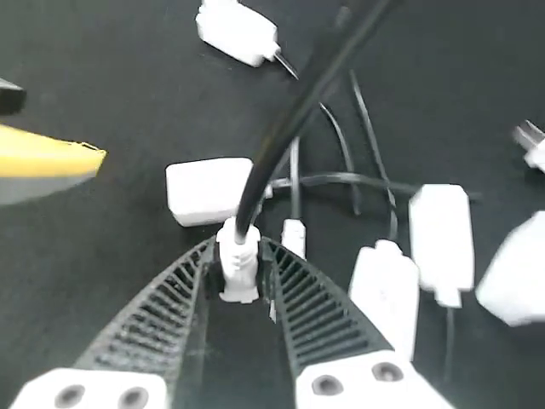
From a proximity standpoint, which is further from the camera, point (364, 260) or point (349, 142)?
point (349, 142)

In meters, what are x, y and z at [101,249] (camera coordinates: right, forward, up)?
(-0.096, 0.226, -0.029)

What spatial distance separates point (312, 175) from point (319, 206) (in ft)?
0.068

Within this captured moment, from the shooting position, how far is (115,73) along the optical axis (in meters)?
0.280

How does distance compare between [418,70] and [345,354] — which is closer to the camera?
[345,354]

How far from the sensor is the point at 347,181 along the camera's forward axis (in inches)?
9.22

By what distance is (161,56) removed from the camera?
0.933ft

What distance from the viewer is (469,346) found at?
0.194m

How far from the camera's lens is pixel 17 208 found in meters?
0.240

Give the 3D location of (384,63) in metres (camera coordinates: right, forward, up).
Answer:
(0.081, 0.270, 0.094)

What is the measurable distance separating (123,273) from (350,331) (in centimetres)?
16.5

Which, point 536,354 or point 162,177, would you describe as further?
point 162,177

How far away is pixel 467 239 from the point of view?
190mm

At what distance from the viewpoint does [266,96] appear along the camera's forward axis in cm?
26.4

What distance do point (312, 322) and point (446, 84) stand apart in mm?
226

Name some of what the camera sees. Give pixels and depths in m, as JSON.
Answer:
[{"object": "white plug", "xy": [237, 276], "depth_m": 0.124}]

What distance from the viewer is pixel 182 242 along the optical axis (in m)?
0.224

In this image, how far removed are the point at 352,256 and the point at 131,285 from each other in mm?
124
